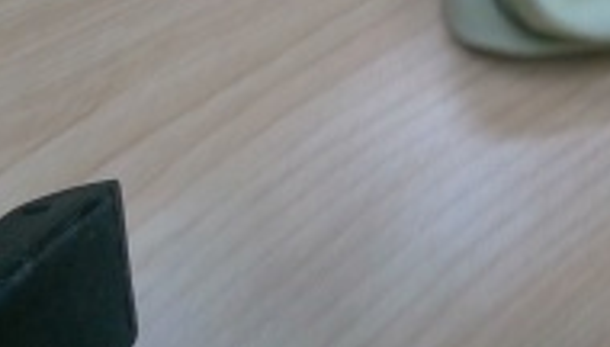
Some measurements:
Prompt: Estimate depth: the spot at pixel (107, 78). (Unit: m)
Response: approximately 0.169 meters

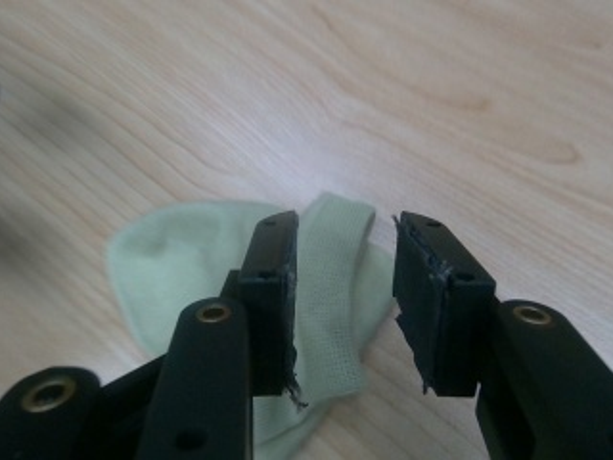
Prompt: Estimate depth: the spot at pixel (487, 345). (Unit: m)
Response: approximately 0.071 meters

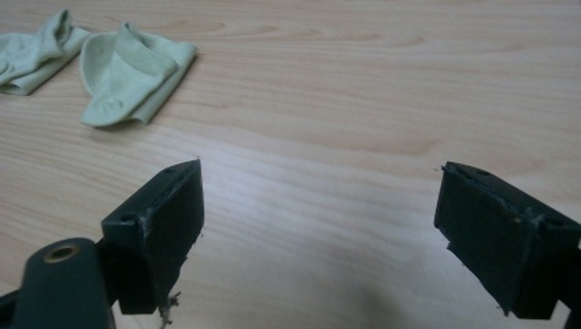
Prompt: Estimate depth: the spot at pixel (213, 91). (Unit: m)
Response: approximately 0.219 meters

